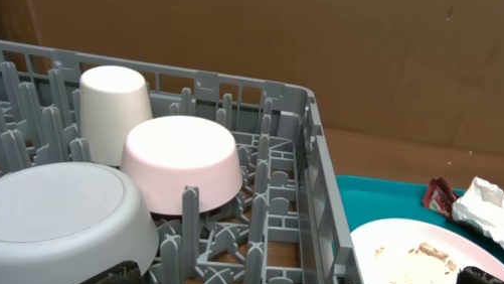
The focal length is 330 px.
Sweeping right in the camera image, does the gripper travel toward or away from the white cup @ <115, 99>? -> Away from.
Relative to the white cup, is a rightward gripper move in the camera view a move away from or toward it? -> Away from.
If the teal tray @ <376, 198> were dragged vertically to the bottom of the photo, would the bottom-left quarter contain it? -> No.
